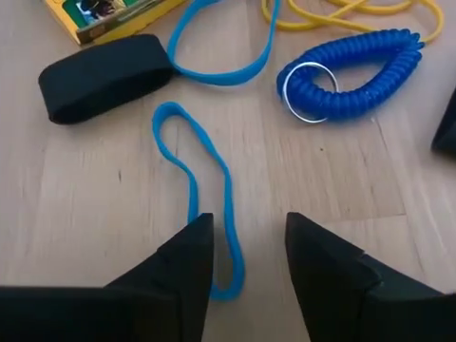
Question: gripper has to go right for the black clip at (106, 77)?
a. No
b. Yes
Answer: a

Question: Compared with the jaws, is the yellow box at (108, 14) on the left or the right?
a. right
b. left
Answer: b

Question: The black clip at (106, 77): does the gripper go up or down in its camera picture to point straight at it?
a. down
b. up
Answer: b

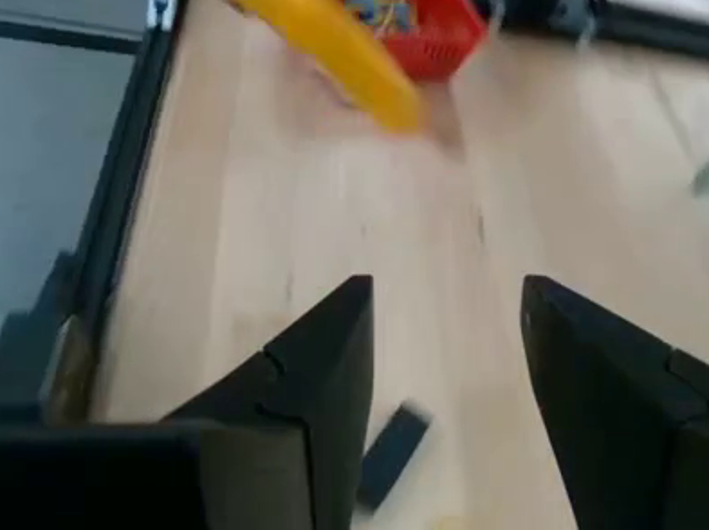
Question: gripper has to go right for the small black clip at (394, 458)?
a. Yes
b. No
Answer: b

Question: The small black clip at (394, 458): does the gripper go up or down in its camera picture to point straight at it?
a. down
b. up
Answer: a

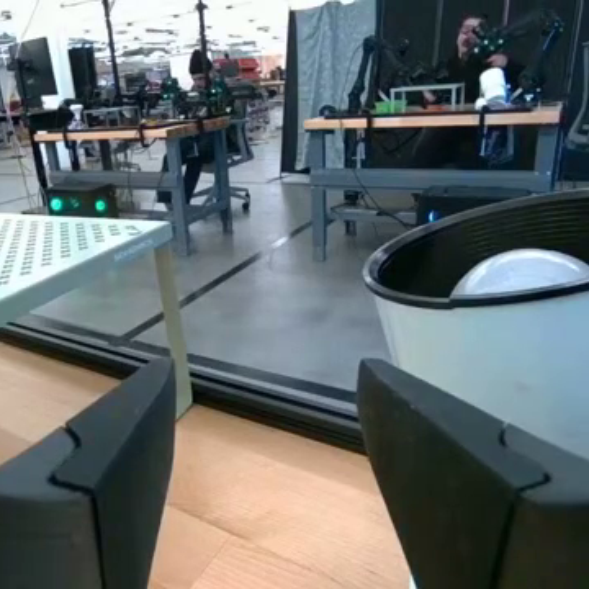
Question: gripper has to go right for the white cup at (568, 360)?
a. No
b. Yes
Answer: b

